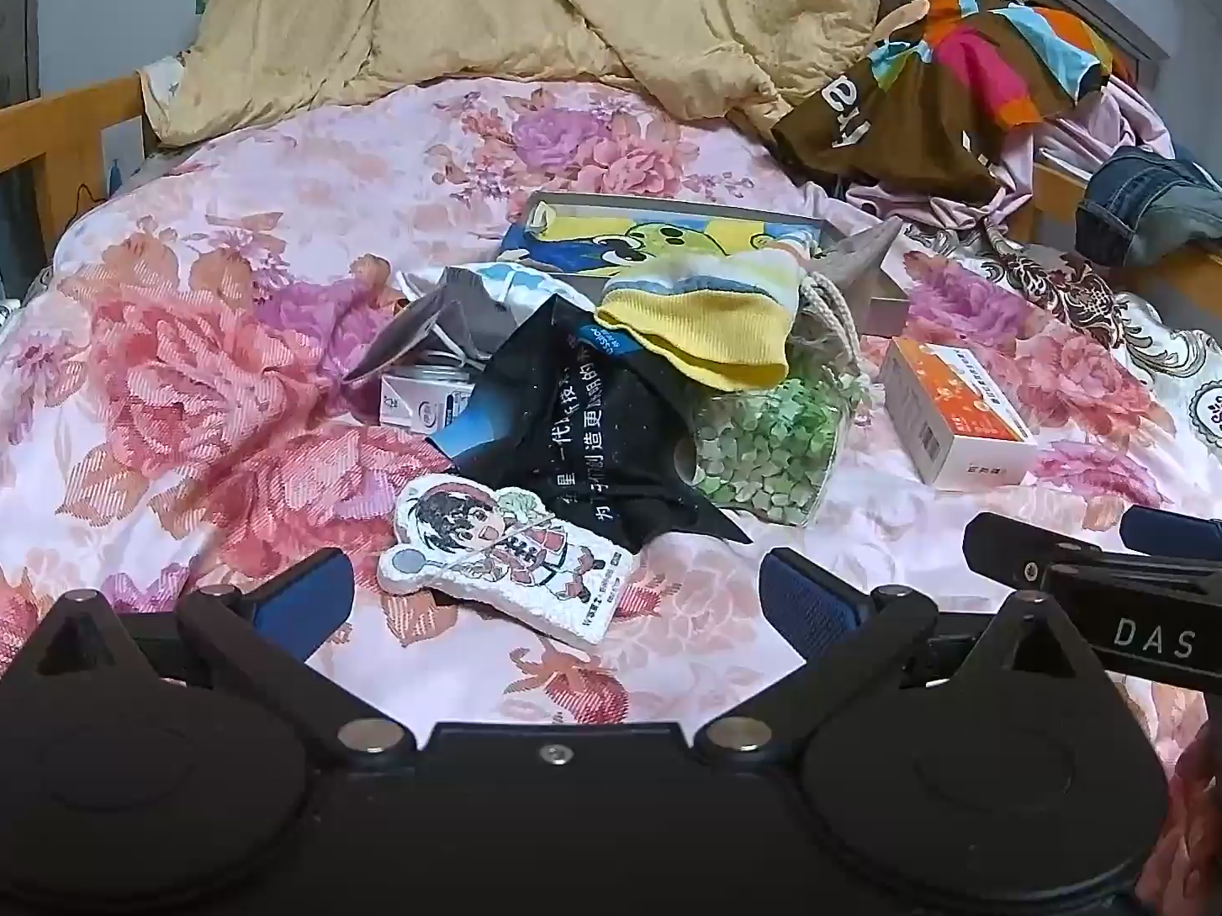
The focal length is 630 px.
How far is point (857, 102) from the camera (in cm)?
73.4
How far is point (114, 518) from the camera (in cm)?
20.6
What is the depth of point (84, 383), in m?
0.233
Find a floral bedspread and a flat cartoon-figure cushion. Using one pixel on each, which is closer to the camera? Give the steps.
Floral bedspread: at (155, 361), depth ≈ 26.3 cm
Flat cartoon-figure cushion: at (503, 563), depth ≈ 23.5 cm
Compare the depths: 23.5 < 26.3
Answer: flat cartoon-figure cushion
